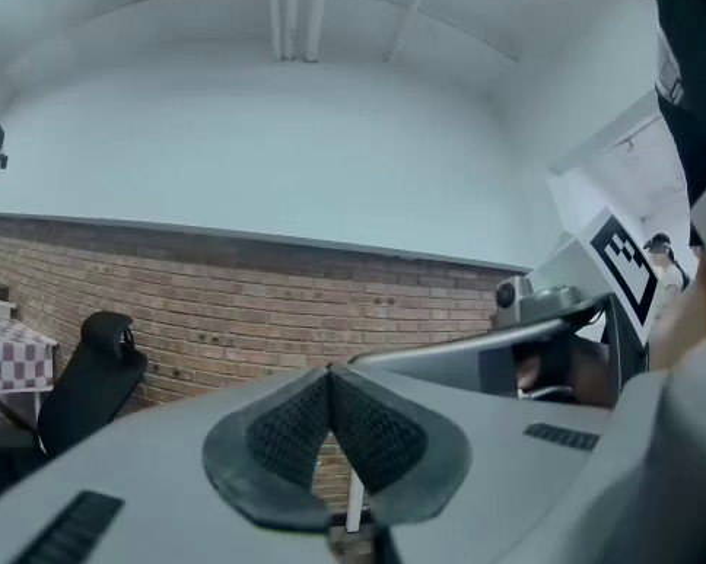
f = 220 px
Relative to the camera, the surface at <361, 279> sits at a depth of 42.0 inches.
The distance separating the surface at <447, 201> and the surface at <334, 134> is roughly 28.1 inches.
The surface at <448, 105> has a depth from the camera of 52.3 inches.
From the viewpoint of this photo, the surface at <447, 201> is 44.3 inches away.
